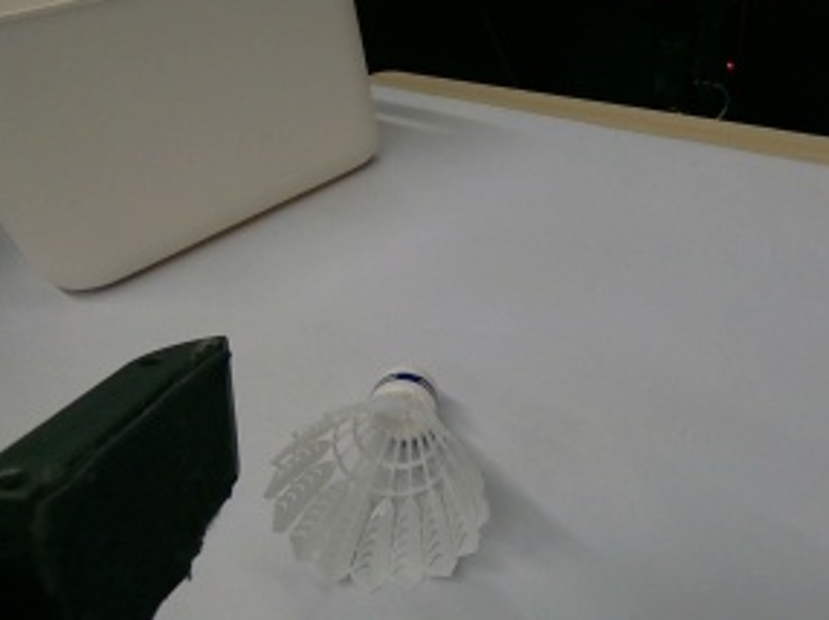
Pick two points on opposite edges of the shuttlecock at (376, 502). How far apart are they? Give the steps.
Physical size ≈ 7.1 cm
Opposite edges: (296, 555), (466, 444)
Size in the image = √((466 − 296)² + (555 − 444)²) = 203 px
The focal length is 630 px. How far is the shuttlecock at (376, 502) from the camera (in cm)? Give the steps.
Distance from the camera = focal length × physical size / size in the image = 630 × 7.1 / 203 = 22.0 cm
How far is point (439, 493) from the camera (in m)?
0.219
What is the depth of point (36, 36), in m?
0.295
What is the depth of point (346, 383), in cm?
28.1
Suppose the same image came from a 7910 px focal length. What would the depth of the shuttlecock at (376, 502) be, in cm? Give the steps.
Distance from the camera = focal length × physical size / size in the image = 7910 × 7.1 / 203 = 276.7 cm
